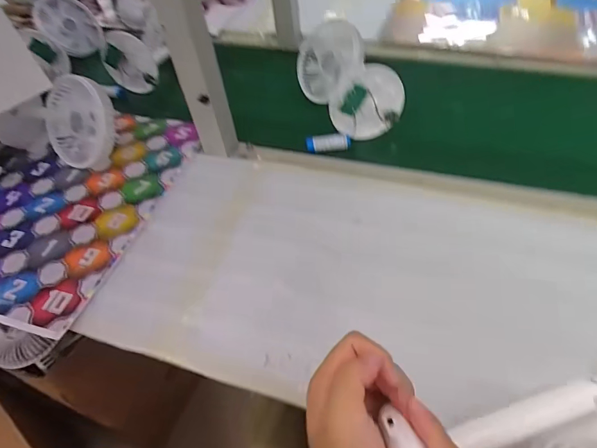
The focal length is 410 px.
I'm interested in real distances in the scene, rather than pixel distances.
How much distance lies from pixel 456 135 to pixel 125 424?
0.972 metres

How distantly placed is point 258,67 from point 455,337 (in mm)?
589

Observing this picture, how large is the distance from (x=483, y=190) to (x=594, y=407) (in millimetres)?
423

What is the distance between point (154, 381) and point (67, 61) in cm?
75.6

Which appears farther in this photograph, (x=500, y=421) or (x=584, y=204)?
(x=584, y=204)

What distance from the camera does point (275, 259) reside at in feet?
1.814

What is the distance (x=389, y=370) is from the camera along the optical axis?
0.264m

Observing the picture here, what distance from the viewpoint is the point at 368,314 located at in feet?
1.957

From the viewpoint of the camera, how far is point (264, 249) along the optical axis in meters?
0.543

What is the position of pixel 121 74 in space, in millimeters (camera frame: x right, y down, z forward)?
(-327, -276, 755)

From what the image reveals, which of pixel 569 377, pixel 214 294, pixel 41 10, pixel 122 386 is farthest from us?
pixel 122 386

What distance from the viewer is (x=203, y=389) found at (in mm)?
1152

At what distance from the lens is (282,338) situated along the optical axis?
528 mm

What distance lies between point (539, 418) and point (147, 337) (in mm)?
366

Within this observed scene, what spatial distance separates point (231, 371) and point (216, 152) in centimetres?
31.8

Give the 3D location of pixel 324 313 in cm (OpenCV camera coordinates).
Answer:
(3.6, 12.5, 57.1)

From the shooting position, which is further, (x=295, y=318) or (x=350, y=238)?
(x=350, y=238)

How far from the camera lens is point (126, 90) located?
2.592 feet

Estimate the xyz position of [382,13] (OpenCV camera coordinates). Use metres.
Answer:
(0.190, -0.473, 0.921)

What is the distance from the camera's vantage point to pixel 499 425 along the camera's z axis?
258mm

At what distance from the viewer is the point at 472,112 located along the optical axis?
0.705 meters

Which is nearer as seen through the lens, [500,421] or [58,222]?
[500,421]

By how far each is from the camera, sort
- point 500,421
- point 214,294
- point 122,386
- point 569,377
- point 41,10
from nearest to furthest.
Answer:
1. point 500,421
2. point 214,294
3. point 569,377
4. point 41,10
5. point 122,386
